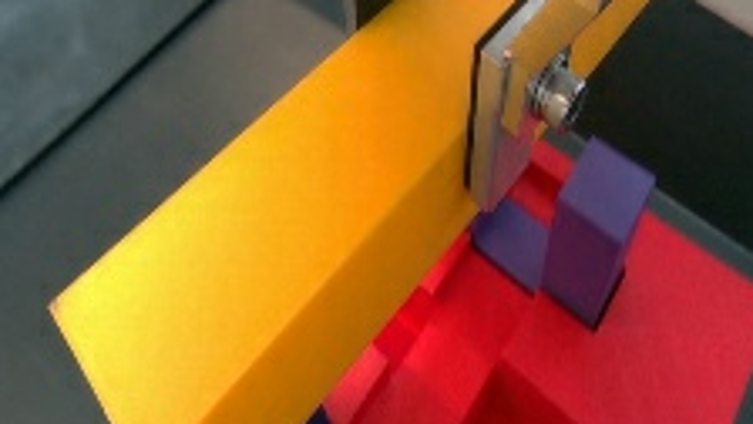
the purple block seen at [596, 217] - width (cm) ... 3.1
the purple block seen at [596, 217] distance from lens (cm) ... 21.4
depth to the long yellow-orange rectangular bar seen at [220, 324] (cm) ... 9.7
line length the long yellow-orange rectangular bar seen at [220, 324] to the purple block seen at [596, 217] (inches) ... 6.4
